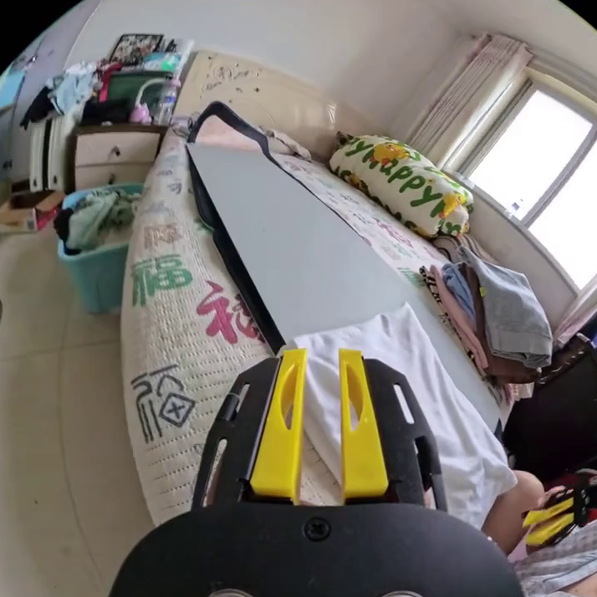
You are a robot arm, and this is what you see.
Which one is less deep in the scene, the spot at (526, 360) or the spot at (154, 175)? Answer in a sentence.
Checking the spot at (526, 360) against the spot at (154, 175), the one with less depth is the spot at (526, 360).
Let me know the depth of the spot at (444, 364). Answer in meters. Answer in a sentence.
From the viewpoint of this photo, the spot at (444, 364) is 0.395 m away.
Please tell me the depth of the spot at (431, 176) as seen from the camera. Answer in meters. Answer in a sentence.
The distance between the camera and the spot at (431, 176) comes out to 1.244 m.
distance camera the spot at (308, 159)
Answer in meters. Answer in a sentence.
The estimated depth of the spot at (308, 159) from the camera is 1.574 m.
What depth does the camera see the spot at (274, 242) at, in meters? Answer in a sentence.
The camera is separated from the spot at (274, 242) by 0.454 m.
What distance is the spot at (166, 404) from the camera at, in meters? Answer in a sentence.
The spot at (166, 404) is at a depth of 0.188 m.
